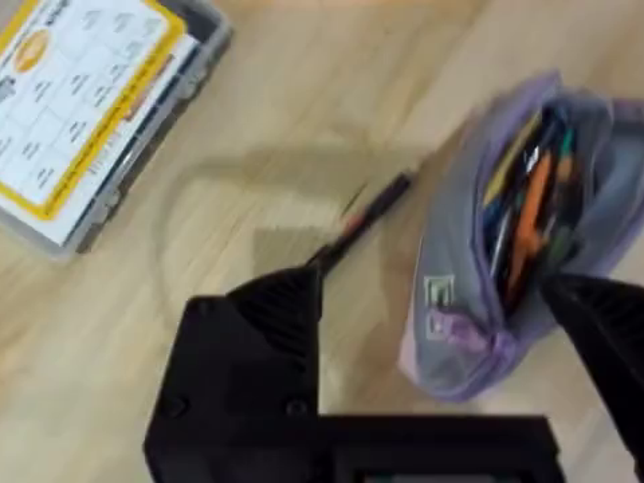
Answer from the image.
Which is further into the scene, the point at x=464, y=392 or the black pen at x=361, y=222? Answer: The black pen at x=361, y=222, I'd say.
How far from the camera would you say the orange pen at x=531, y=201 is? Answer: Depth: 0.32 meters.
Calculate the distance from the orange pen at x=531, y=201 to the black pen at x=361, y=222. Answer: They're about 0.11 meters apart.
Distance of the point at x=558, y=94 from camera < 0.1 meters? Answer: no
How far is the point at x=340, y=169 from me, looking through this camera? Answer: That's 0.35 meters.
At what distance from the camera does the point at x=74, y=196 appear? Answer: Somewhere near 0.32 meters.
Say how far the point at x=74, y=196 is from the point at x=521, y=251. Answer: Roughly 0.29 meters.
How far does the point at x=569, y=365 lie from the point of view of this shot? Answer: It's roughly 0.35 meters from the lens.
